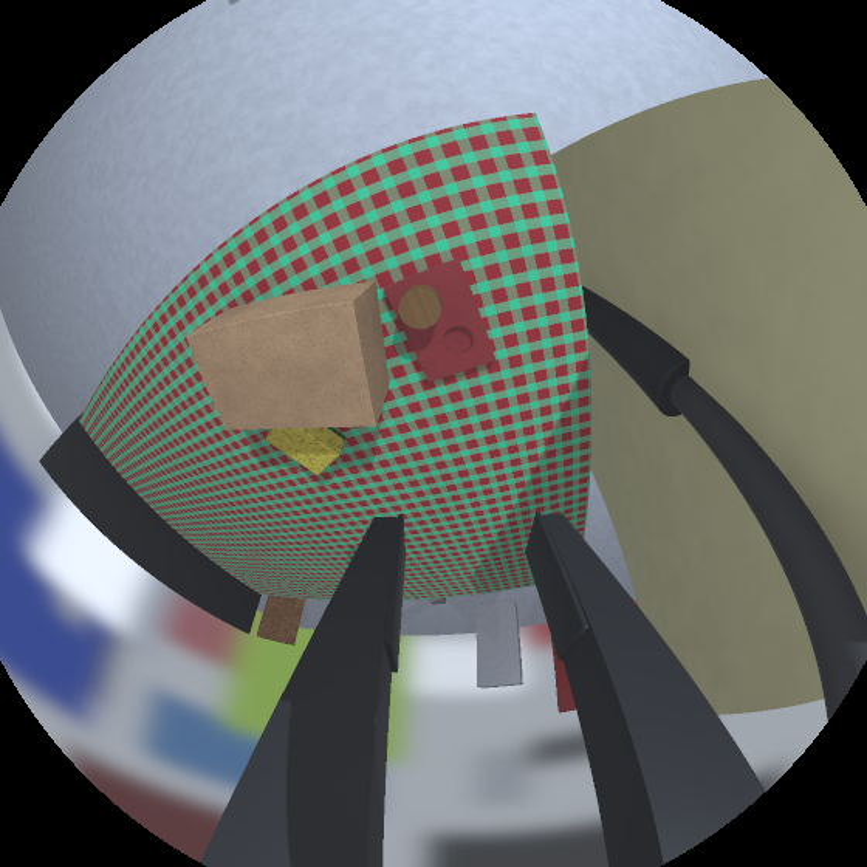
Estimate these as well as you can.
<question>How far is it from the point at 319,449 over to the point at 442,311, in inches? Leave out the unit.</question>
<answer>8.8</answer>
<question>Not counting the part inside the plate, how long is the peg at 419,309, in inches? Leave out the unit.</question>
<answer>0.8</answer>
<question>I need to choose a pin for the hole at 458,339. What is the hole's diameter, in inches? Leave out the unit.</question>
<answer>1.2</answer>
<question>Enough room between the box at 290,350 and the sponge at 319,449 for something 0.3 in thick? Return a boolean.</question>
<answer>True</answer>
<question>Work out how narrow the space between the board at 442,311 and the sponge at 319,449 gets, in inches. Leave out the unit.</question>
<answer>5.7</answer>
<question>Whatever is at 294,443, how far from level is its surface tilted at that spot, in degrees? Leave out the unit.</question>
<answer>0</answer>
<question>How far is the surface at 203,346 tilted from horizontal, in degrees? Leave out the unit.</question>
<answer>0</answer>
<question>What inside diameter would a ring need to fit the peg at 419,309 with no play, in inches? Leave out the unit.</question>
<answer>1.5</answer>
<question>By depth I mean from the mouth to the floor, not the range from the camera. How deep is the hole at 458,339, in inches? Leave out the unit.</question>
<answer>0.2</answer>
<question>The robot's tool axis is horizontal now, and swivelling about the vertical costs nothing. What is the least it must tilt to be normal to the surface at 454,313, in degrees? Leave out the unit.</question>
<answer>90</answer>
